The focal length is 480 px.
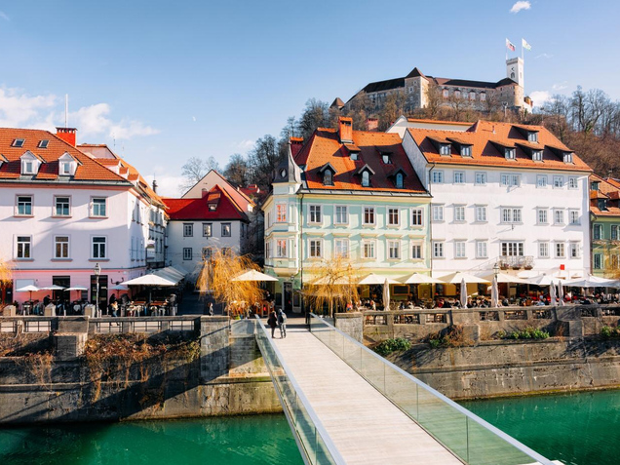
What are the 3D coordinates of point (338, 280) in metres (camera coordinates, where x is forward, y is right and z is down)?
(24.76, 1.48, 2.47)

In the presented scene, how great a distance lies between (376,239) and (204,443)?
657 inches

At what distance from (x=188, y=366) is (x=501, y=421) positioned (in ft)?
44.7

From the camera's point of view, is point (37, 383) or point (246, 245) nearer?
point (37, 383)

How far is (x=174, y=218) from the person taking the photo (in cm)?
4641

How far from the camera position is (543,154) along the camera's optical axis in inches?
1403

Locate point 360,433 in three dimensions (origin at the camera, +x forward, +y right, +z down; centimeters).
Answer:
(1125, 117, 469)

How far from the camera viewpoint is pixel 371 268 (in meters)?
30.4

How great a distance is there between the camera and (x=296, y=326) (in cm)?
2288

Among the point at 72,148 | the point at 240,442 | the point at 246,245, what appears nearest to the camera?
the point at 240,442

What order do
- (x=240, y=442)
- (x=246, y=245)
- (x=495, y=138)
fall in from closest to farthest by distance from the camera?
(x=240, y=442), (x=495, y=138), (x=246, y=245)

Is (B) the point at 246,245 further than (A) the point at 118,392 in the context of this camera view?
Yes

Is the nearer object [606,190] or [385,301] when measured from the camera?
[385,301]

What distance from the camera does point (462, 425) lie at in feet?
32.1

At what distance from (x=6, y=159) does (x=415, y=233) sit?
2614 centimetres

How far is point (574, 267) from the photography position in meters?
34.5

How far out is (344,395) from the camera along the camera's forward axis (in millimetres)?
13623

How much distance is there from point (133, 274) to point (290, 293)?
10702 mm

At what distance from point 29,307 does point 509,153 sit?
3205 cm

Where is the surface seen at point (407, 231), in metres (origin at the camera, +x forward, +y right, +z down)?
(31.17, 6.35, -0.07)

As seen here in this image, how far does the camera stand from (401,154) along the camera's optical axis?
1376 inches

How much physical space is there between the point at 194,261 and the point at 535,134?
31.6 m

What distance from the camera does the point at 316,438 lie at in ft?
30.8
